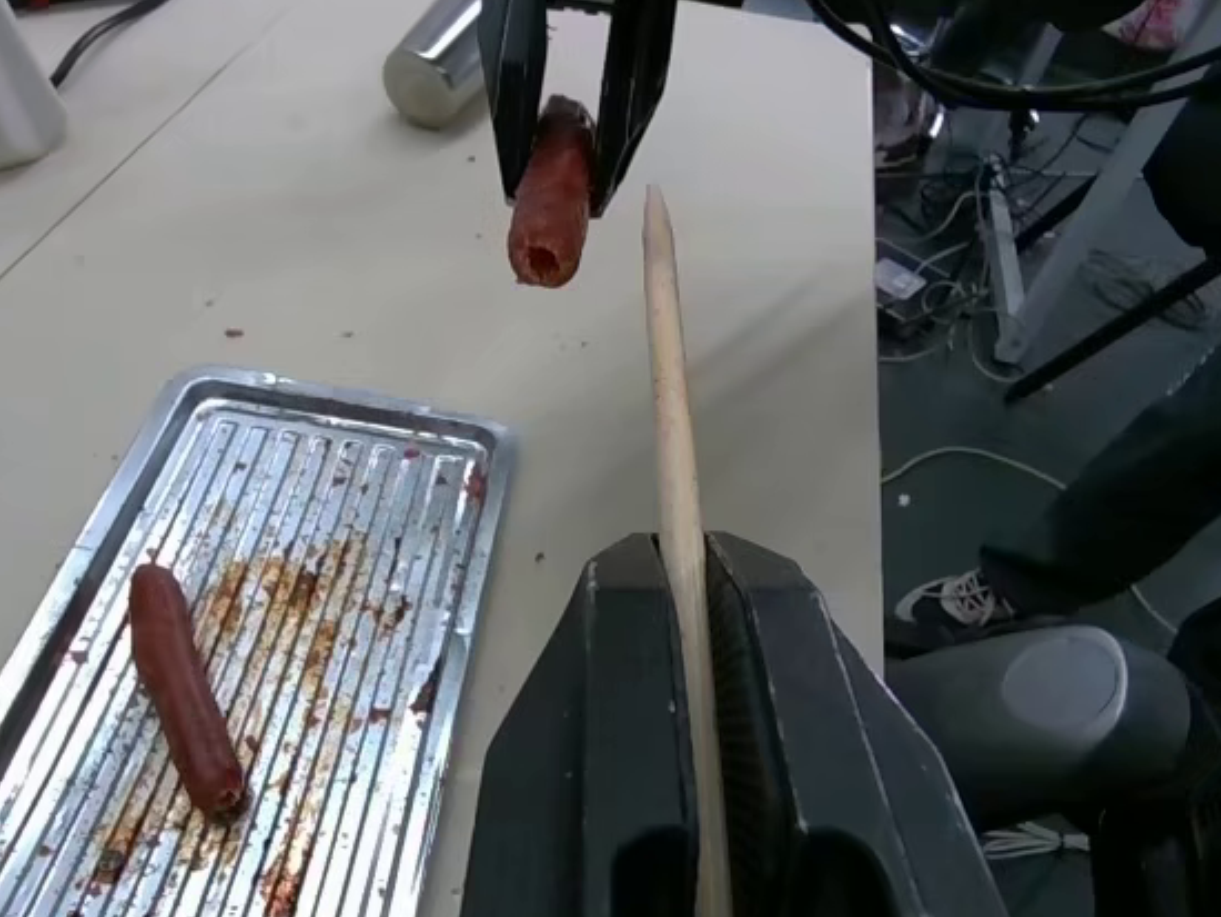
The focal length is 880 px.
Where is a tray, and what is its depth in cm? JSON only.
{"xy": [323, 520], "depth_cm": 33.6}
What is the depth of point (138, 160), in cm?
49.4
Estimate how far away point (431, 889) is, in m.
0.25
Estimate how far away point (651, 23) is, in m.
0.21
